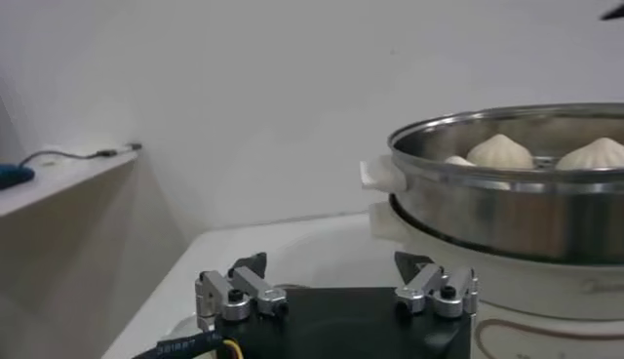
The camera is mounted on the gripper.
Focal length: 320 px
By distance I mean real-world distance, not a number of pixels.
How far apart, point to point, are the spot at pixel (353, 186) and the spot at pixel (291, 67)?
Around 27.5cm, point to point.
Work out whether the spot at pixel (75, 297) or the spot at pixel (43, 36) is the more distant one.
I think the spot at pixel (75, 297).
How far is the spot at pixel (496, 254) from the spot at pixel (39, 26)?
It comes to 84.8cm.
